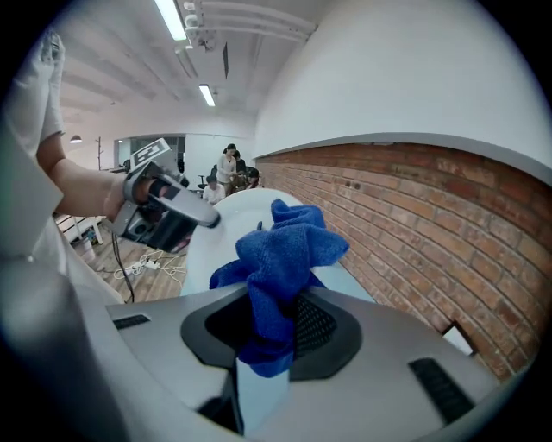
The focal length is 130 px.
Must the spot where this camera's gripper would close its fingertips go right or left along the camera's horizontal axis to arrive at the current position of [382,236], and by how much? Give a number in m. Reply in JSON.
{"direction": "right", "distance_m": 0.477}

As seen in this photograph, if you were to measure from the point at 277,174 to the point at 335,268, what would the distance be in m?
1.661

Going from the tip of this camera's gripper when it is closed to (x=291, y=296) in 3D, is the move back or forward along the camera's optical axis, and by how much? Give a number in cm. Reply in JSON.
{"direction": "back", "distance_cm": 1.8}

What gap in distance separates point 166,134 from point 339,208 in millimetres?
5551

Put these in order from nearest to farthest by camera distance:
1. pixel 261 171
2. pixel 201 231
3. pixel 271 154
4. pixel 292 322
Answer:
1. pixel 292 322
2. pixel 201 231
3. pixel 271 154
4. pixel 261 171

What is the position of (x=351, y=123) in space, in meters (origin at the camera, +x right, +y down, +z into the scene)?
(0.349, -0.450, 0.483)

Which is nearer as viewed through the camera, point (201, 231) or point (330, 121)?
point (201, 231)

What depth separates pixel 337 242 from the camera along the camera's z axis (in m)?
0.097

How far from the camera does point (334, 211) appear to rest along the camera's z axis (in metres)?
0.802

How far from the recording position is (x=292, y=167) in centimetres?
142.5

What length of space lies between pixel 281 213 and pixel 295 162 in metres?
1.406

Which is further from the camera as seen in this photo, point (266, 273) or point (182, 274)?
point (182, 274)

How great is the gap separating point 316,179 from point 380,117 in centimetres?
67.4

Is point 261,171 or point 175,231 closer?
point 175,231

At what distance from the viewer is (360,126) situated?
1.429 feet

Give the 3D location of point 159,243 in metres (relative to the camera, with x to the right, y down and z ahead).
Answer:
(-0.175, 0.036, 0.157)

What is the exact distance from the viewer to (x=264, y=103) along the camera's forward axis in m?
2.742

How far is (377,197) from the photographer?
20.52 inches

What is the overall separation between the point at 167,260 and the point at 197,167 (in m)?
3.614

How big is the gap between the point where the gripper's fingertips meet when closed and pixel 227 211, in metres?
0.106

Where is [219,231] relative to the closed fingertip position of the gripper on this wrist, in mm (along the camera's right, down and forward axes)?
(-66, -38, 52)

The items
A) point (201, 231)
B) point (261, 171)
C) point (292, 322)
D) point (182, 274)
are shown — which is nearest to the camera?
point (292, 322)

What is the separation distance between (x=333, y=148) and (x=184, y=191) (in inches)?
37.26

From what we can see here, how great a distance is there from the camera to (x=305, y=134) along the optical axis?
0.892 m

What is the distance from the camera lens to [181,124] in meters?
3.184

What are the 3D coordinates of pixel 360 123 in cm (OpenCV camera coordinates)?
(36.5, -42.1, 43.3)

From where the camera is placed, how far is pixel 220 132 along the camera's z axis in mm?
3684
